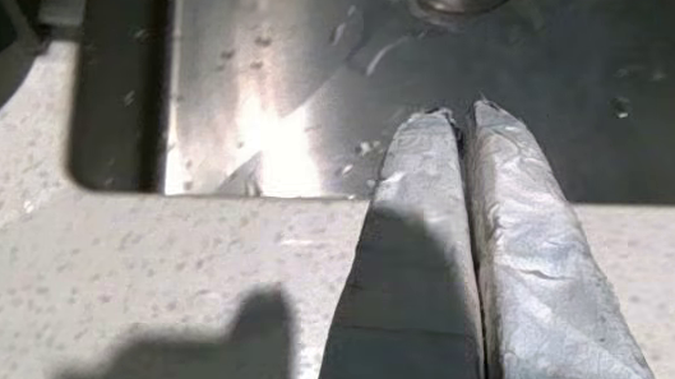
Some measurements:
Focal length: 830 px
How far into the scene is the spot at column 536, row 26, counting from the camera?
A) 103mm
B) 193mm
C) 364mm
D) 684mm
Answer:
D)
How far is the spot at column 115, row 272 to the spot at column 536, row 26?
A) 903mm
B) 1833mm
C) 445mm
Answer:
C)
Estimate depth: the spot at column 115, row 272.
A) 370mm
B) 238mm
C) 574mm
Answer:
A)
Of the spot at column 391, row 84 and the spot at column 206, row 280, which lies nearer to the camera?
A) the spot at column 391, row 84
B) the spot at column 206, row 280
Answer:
B)
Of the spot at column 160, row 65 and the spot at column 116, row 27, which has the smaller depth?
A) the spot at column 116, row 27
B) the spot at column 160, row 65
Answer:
A)
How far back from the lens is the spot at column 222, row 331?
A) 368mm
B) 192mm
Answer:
A)
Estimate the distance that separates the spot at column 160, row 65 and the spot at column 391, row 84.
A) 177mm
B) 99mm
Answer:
A)
